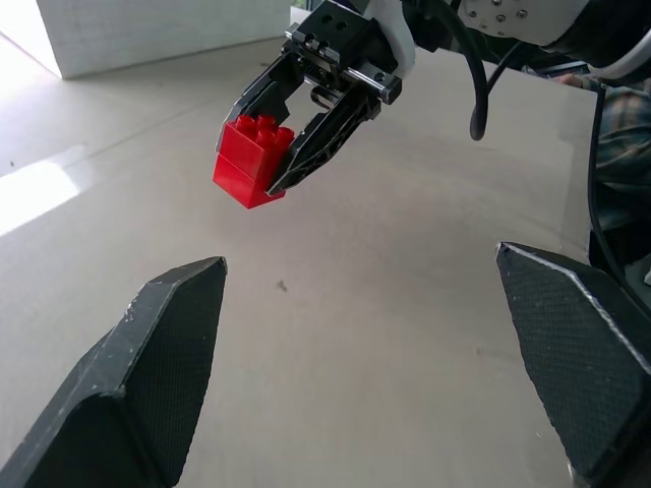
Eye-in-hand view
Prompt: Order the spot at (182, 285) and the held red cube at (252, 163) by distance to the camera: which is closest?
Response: The nearer one is the spot at (182, 285).

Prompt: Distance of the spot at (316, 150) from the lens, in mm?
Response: The depth is 229 mm.

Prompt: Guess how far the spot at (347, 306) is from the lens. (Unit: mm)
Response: I'd say 239 mm.

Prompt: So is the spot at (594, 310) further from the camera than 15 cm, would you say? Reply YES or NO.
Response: NO

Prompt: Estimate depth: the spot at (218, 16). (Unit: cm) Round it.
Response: It's roughly 50 cm from the lens.

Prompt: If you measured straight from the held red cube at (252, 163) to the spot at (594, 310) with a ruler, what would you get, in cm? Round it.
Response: Roughly 19 cm in a straight line.

